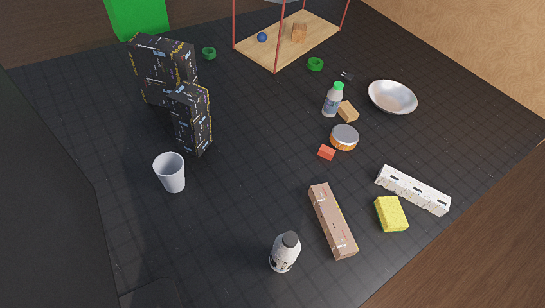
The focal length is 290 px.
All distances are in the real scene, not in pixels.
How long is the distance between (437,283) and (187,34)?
174.3 cm

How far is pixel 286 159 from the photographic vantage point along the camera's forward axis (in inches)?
32.69

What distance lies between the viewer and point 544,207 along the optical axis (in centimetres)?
193.1

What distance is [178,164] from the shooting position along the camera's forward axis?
711 millimetres

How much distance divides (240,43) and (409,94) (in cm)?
66.0

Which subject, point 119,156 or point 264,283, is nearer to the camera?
point 264,283

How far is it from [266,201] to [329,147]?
0.819 feet

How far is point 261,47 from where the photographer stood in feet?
3.706

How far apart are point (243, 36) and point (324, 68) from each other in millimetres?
362

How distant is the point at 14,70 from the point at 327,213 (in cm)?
106.8

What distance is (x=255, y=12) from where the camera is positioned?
1.306 metres

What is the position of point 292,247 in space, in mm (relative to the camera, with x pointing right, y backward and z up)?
(37, -545, -177)

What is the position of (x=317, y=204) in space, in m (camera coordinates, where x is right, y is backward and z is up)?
(0.113, -0.717, -0.126)

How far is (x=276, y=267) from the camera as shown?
2.041ft

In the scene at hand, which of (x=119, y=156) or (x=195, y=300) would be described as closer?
(x=195, y=300)

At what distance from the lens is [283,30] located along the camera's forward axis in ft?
4.000

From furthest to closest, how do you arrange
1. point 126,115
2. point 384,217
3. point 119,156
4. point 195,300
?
point 126,115, point 119,156, point 384,217, point 195,300

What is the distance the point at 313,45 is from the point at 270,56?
20.8 centimetres

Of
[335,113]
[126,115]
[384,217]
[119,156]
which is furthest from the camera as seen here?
[335,113]

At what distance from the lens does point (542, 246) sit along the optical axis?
5.760ft

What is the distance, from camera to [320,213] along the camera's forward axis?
0.711m

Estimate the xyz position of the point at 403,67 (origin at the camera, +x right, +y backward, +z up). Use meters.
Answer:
(0.534, -1.176, 0.355)
